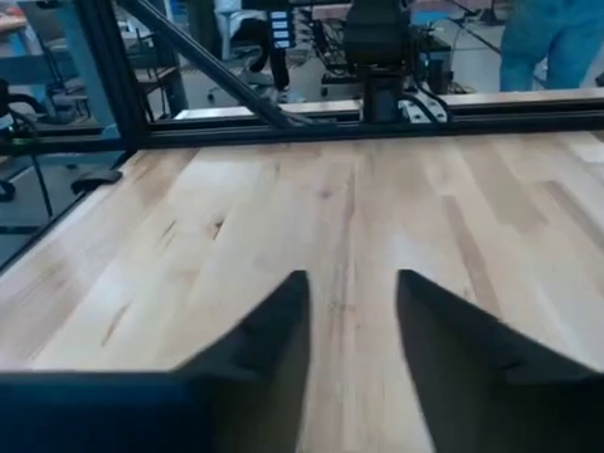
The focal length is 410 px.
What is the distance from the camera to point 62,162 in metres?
0.643

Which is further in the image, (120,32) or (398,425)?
(120,32)

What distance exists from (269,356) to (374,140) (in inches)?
20.58

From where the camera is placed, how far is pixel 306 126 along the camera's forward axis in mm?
573

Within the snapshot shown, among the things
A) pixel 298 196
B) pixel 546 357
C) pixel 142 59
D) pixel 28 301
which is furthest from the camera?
pixel 142 59

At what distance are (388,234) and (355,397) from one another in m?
0.169

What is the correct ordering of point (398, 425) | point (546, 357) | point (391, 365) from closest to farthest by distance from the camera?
1. point (546, 357)
2. point (398, 425)
3. point (391, 365)

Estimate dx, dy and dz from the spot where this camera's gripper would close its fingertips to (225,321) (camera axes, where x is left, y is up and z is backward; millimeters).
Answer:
(70, -51, -191)

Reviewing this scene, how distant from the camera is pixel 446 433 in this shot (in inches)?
2.98

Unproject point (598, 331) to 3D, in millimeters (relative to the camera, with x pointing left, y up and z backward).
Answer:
(-193, -68, -256)

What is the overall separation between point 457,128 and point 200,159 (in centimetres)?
35.1

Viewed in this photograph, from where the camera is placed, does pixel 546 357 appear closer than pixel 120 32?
Yes

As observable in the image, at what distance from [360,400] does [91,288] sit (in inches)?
9.64

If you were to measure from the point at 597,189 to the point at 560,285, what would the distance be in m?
0.171

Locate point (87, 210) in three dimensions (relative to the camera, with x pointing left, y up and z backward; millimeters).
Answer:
(243, 18, -468)

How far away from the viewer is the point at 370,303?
11.81 inches

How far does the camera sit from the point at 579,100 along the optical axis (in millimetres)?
563

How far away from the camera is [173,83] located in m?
1.820

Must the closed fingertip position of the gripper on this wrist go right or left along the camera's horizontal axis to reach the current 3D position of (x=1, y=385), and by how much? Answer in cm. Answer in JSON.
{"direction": "left", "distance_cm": 4.0}

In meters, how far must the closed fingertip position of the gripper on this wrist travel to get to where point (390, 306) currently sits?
0.197

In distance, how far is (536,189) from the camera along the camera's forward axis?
1.349 ft

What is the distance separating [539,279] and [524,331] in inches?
2.31

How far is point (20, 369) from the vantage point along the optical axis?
0.280m

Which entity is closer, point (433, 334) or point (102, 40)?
point (433, 334)

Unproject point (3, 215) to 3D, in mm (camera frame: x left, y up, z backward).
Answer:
(1532, 55, -2127)

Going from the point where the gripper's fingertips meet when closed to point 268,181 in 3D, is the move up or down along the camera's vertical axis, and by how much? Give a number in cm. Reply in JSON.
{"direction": "up", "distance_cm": 7.1}

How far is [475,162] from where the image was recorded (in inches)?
18.62
